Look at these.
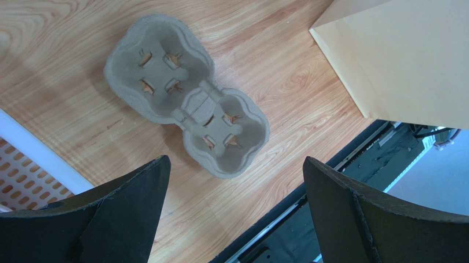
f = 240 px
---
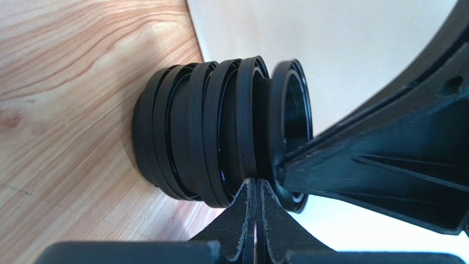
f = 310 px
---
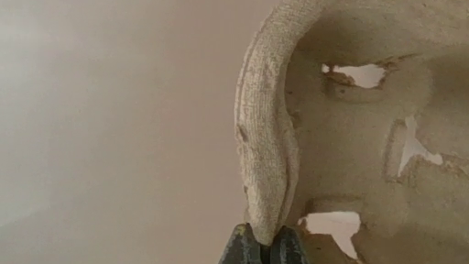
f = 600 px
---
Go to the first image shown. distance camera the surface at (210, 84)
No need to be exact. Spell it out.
Twenty-nine centimetres

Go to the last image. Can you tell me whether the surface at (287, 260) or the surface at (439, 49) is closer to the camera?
The surface at (287, 260)

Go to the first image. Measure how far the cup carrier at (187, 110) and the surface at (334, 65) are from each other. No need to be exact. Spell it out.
Twenty-eight centimetres

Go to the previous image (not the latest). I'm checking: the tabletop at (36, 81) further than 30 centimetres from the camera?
No

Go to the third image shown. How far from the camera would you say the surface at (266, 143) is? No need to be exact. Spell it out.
Thirteen centimetres

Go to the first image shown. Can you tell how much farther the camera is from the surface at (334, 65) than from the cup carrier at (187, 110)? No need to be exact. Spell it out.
Fourteen centimetres

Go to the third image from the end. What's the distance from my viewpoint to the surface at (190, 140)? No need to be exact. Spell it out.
Twenty-nine centimetres

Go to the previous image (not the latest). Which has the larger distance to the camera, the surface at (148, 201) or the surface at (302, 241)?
The surface at (148, 201)

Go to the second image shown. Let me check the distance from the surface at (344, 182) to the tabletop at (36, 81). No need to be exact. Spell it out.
Fourteen centimetres

